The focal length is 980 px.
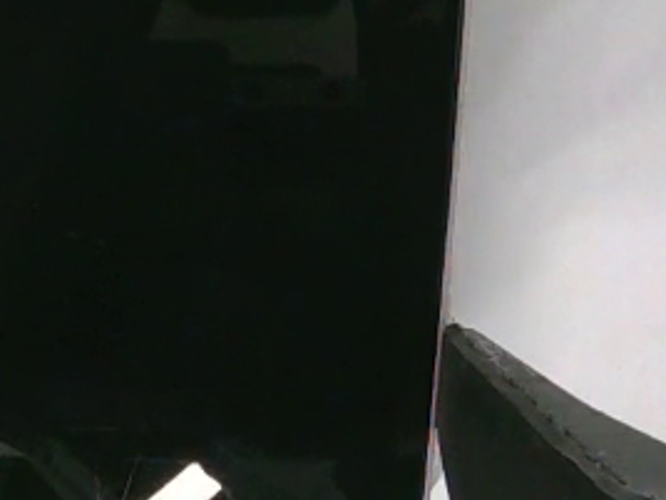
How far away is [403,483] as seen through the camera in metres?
0.16

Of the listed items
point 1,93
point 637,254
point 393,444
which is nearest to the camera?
point 1,93

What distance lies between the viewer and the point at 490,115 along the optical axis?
17.1cm

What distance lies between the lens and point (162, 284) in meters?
0.14

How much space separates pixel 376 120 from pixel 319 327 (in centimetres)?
3.2

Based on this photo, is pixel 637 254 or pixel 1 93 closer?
pixel 1 93

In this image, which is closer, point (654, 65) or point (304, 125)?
point (304, 125)

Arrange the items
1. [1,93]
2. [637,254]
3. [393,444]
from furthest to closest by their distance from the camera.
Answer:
[637,254] > [393,444] > [1,93]

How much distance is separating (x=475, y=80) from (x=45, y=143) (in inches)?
2.93

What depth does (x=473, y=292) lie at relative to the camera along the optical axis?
0.598 feet

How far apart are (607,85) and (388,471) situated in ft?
0.24

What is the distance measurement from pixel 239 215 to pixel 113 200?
0.060ft

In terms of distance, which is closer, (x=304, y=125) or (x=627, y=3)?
(x=304, y=125)

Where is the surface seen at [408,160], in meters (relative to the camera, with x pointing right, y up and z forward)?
(0.010, 0.013, 0.142)

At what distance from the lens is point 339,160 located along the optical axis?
140 mm

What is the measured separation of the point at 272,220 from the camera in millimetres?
141

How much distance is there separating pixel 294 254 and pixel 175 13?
0.127 feet

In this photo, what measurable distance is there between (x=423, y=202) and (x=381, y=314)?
18 millimetres

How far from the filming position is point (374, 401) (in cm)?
15.3

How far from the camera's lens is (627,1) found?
16.8cm

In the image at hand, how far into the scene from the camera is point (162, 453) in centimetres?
15.1

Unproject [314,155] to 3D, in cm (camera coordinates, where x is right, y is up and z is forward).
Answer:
(-0.3, 1.4, 13.9)

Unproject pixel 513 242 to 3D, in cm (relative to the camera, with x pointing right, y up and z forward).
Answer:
(3.1, 0.2, 18.0)
